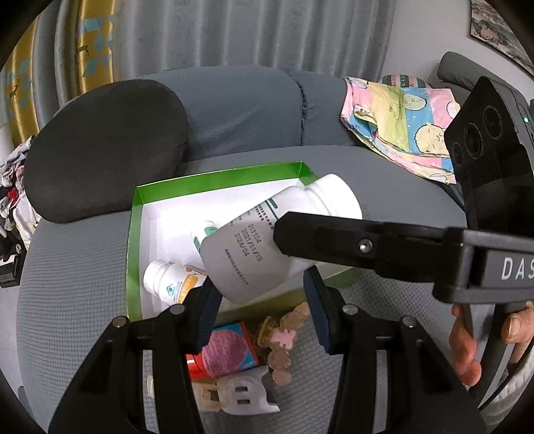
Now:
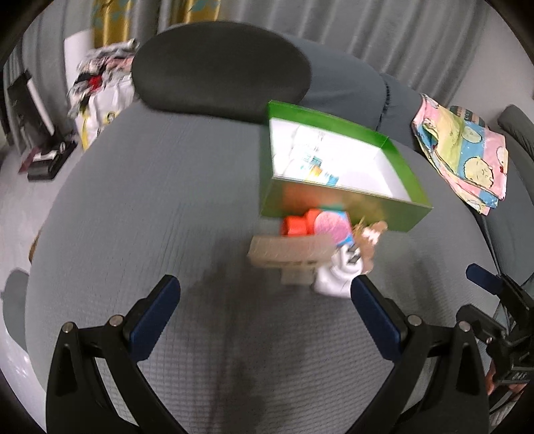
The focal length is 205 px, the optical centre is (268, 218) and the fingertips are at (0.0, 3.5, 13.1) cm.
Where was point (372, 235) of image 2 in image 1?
[284, 338]
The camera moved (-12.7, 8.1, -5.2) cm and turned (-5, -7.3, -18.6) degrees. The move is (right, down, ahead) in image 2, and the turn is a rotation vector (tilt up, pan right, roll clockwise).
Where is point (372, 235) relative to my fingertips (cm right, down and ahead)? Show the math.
In image 1: (284, 338)
Lens distortion: too large to triangulate
Depth ≈ 23.2 cm
Right of the camera ≈ 13.1 cm
Down from the camera ≈ 2.1 cm
Offset = (right, down, depth) - fingertips = (13.1, 2.1, 23.2) - (0.0, 3.5, 13.1) = (13.1, -1.4, 10.1) cm
Between the fingers? no
